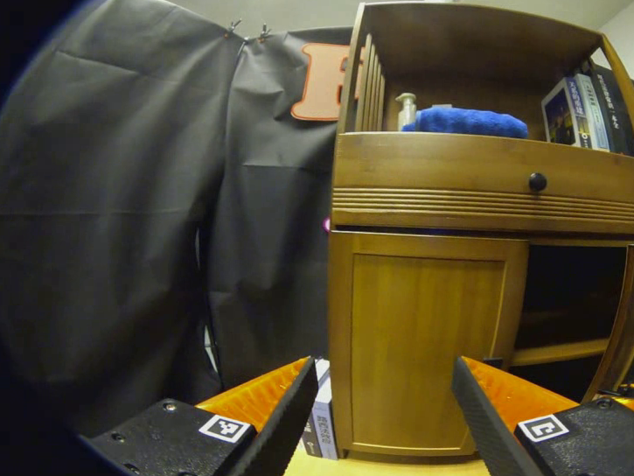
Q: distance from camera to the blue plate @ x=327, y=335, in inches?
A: no blue plate visible
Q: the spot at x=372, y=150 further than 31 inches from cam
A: no
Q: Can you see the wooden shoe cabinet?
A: yes
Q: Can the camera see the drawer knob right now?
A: yes
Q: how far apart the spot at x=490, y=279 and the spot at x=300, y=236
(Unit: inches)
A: 22.5 inches
